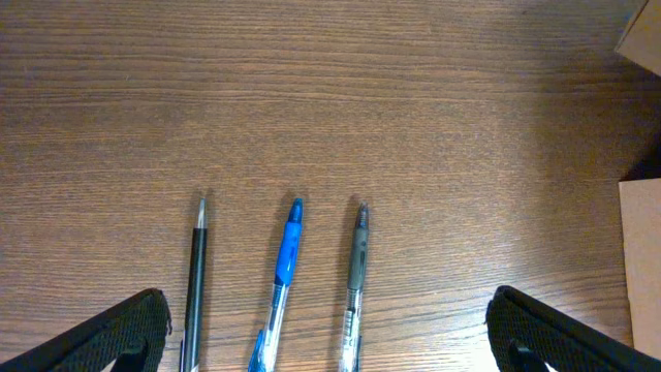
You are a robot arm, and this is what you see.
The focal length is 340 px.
Depth of the spot at pixel column 172, row 32 from the viewer? Report lengths in centimeters. A rough figure will do. Leave out the unit. Answer: 23
distance from camera to the spot at pixel column 117, row 279? Report lengths in centimeters. A rough figure will do. Leave out the unit. Answer: 22
Estimate the camera's range to the spot at pixel column 531, row 22. Report lengths in centimeters. A rough figure will do. Leave out the unit. Answer: 26
In this picture, how far from the camera is the spot at pixel column 181, row 216? Report lengths in centimeters. A rough figure will do. Leave out the unit. Answer: 22
